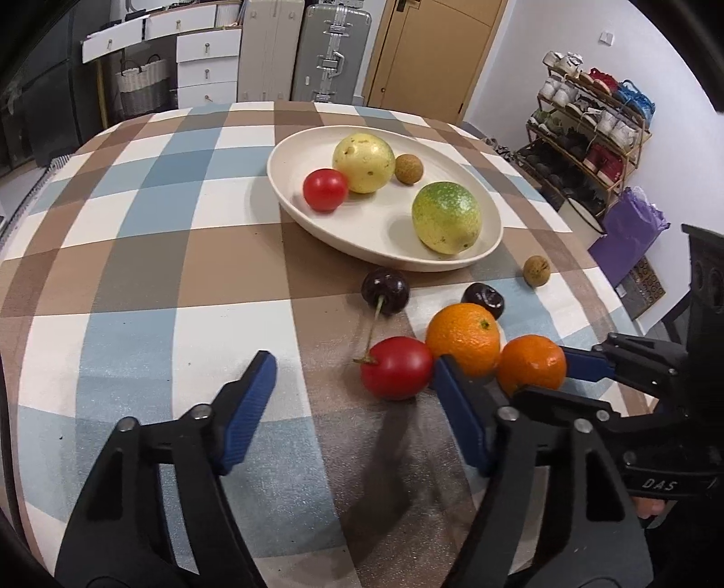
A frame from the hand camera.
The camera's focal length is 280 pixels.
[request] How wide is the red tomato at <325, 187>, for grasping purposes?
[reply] 1.2 inches
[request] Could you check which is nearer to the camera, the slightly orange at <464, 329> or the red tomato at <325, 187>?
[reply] The slightly orange
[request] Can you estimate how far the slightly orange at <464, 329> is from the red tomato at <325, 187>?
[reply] 4.9 inches
